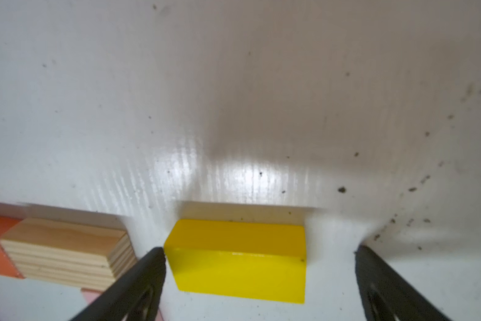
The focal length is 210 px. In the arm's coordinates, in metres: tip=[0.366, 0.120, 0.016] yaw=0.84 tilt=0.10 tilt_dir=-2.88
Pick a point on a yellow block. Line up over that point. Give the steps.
Yellow block: at (244, 260)
Spot straight below the gripper: (258, 261)
Error right in the image ≈ -0.005 m
Error up in the image ≈ 0.010 m
Image right, in the arm's axes = (cos(yaw), sin(yaw)) = (cos(0.84), sin(0.84)) = (0.667, 0.745)
Image up, in the arm's axes = (-sin(yaw), cos(yaw)) = (-0.745, 0.667)
Move = error right × image right + error up × image up = -0.005 × (0.667, 0.745) + 0.010 × (-0.745, 0.667) = (-0.011, 0.003) m
Goal = tip + move = (0.366, 0.120) + (-0.011, 0.003) = (0.355, 0.123) m
Distance to move = √((-0.011)² + 0.003²) = 0.011 m
Lined up to begin with (within 0.02 m)? 0.011 < 0.02, so yes
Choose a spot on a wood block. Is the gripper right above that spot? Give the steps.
Wood block: at (67, 253)
Spot straight below the gripper: (258, 261)
Error right in the image ≈ -0.093 m
Error up in the image ≈ -0.003 m
Image right, in the arm's axes = (cos(yaw), sin(yaw)) = (cos(0.84), sin(0.84)) = (0.667, 0.745)
Image up, in the arm's axes = (-sin(yaw), cos(yaw)) = (-0.745, 0.667)
Move = error right × image right + error up × image up = -0.093 × (0.667, 0.745) + (-0.003) × (-0.745, 0.667) = (-0.060, -0.071) m
Goal = tip + move = (0.366, 0.120) + (-0.060, -0.071) = (0.306, 0.049) m
Distance to move = √((-0.060)² + (-0.071)²) = 0.093 m
Lined up (within 0.02 m)? 0.093 ≥ 0.02, so no
